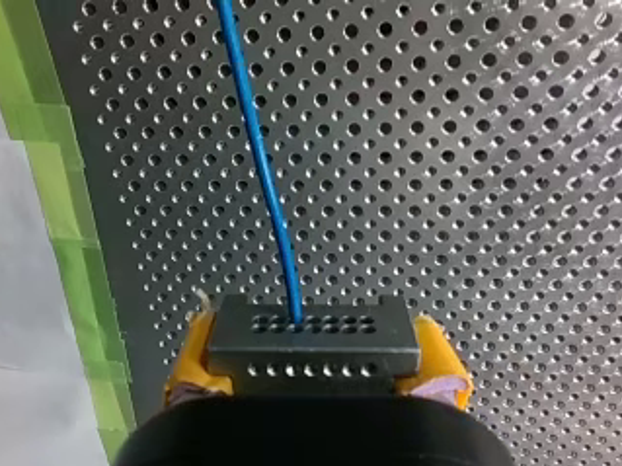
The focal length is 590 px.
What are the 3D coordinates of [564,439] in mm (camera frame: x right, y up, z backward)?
(217, -177, -502)

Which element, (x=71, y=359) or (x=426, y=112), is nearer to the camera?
(x=426, y=112)

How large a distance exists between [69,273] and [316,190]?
22.1 centimetres

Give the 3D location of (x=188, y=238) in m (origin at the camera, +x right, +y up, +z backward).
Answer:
(-0.093, -0.004, -0.444)

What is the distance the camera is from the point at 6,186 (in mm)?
442

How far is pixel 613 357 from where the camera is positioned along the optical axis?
0.46m

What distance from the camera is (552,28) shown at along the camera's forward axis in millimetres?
338

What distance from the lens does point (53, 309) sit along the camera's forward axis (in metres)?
0.50

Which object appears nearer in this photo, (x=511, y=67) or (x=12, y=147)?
(x=511, y=67)

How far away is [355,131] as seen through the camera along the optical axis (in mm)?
387

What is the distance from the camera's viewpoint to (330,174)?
40.1 centimetres

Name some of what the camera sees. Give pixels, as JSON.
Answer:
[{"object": "black connector", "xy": [312, 338]}, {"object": "blue cable", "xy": [266, 166]}]

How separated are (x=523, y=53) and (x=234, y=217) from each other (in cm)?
21.7

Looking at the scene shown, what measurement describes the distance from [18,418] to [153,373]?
180mm

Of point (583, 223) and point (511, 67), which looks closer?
point (511, 67)

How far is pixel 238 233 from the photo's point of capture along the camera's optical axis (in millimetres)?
435

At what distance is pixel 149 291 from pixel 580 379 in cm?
35.3

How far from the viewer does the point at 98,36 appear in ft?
1.22
